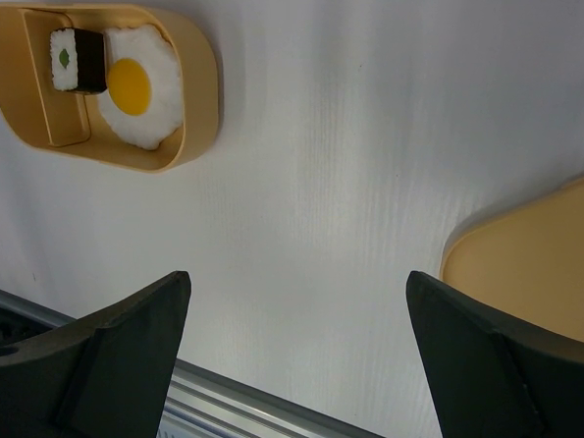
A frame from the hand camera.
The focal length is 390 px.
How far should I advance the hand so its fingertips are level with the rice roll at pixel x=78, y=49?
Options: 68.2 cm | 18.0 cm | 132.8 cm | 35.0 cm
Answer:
18.0 cm
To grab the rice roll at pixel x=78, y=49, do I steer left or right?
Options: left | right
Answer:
left
